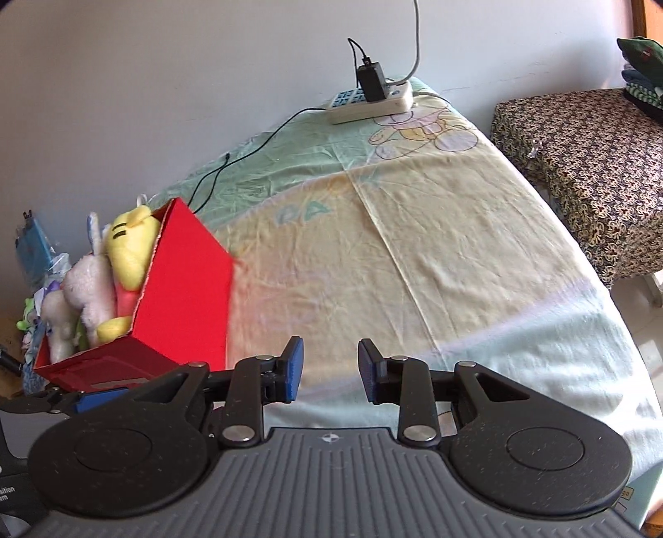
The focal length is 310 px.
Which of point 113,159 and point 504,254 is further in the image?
point 113,159

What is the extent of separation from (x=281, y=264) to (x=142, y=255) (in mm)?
170

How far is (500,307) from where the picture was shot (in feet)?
0.785

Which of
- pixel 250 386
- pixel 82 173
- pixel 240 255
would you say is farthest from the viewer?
pixel 82 173

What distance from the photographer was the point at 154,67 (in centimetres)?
49.7

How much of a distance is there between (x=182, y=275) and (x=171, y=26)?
567 millimetres

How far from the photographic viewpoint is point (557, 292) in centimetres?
22.1

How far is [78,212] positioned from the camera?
2.362 ft

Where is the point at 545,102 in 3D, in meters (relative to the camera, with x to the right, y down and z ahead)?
(0.553, -0.427, 0.568)

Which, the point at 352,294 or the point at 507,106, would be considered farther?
the point at 507,106

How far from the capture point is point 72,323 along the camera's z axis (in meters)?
0.291

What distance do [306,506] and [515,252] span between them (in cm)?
29.6

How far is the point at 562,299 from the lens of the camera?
0.705ft

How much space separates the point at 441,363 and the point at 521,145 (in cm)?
58.3

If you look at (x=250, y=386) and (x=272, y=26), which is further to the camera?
(x=272, y=26)

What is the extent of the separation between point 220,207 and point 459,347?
461mm

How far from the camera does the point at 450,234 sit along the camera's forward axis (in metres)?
0.307

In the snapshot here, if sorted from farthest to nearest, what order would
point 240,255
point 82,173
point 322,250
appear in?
point 82,173, point 240,255, point 322,250

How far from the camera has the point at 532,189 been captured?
11.72 inches

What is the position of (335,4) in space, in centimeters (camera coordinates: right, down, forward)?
(1.0, -54.7, 46.7)

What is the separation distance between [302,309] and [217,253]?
148 millimetres

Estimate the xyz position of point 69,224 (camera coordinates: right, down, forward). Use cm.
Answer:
(-86.2, -14.2, 73.8)

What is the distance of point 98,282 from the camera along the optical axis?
0.261 metres
